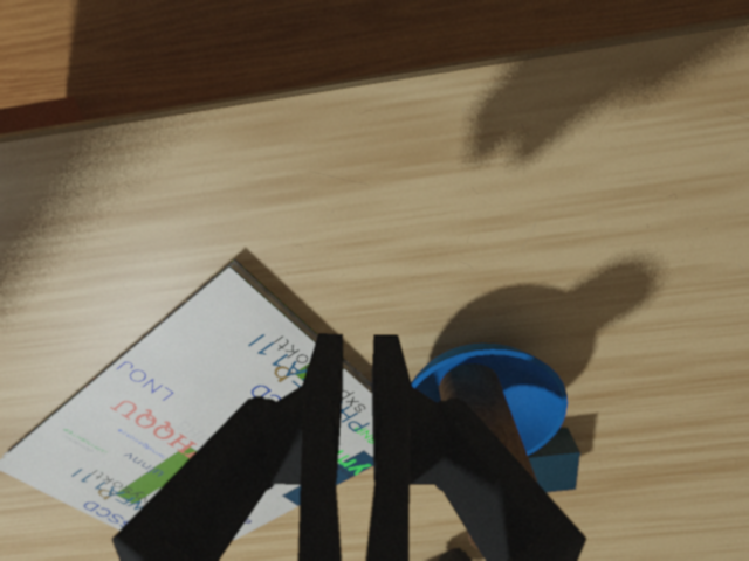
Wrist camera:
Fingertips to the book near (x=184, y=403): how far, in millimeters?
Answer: 159mm
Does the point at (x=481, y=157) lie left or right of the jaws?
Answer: Right
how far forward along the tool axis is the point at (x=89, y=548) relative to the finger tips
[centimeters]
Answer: 10.0cm
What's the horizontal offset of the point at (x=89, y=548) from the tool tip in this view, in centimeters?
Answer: Left 23.0cm
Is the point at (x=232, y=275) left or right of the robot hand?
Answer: Left
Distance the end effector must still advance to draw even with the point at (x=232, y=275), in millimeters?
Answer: 71mm
